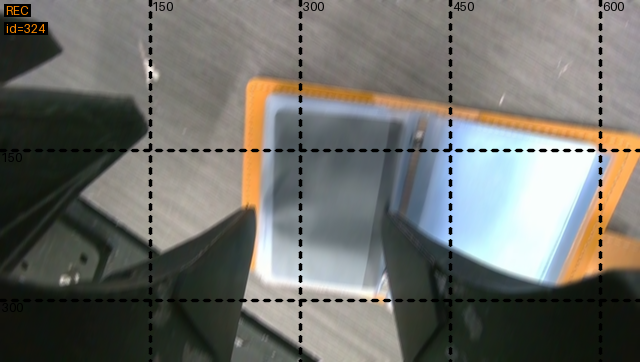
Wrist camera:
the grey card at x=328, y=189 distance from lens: 14.8 cm
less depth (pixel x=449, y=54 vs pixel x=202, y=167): Pixel x=449, y=54
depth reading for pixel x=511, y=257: 13.7 cm
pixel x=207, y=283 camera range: 9.1 cm
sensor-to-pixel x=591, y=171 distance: 12.5 cm
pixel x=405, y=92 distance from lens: 14.0 cm
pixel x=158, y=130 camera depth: 17.6 cm
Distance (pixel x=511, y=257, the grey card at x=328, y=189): 8.3 cm
